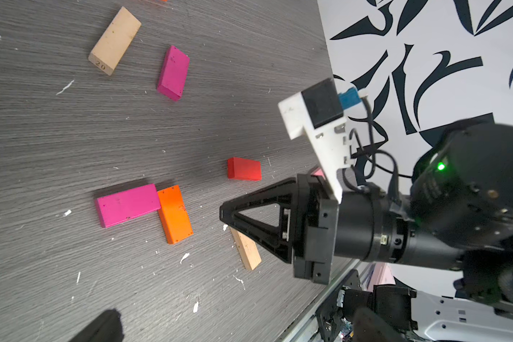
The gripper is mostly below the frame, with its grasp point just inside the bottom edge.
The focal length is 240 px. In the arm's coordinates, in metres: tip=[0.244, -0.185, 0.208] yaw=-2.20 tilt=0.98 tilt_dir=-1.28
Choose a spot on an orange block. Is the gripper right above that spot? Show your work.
Orange block: at (173, 215)
Where the gripper would land: (100, 283)
Offset right in the image ≈ 0.066 m
Offset up in the image ≈ 0.066 m
Image right, in the arm's axes = (cos(yaw), sin(yaw)) = (cos(-2.20), sin(-2.20)) = (-0.589, -0.808)
Image up, in the arm's axes = (-sin(yaw), cos(yaw)) = (0.808, -0.589)
Move = offset right × image right + offset up × image up = 0.066 × (-0.589, -0.808) + 0.066 × (0.808, -0.589) = (0.014, -0.092) m
New position = tip + move = (0.244, -0.185) + (0.014, -0.092) = (0.258, -0.277) m
Length of the move = √(0.014² + (-0.092)²) = 0.093 m
Lined up (within 0.02 m)? 0.093 ≥ 0.02, so no
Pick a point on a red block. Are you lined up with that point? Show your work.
Red block: at (242, 168)
Where the gripper would land: (100, 283)
Offset right in the image ≈ 0.179 m
Offset up in the image ≈ 0.145 m
Image right, in the arm's axes = (cos(yaw), sin(yaw)) = (cos(-2.20), sin(-2.20)) = (-0.589, -0.808)
Image up, in the arm's axes = (-sin(yaw), cos(yaw)) = (0.808, -0.589)
Move = offset right × image right + offset up × image up = 0.179 × (-0.589, -0.808) + 0.145 × (0.808, -0.589) = (0.012, -0.230) m
New position = tip + move = (0.244, -0.185) + (0.012, -0.230) = (0.256, -0.415) m
Length of the move = √(0.012² + (-0.230)²) = 0.230 m
Lined up (within 0.02 m)? 0.230 ≥ 0.02, so no
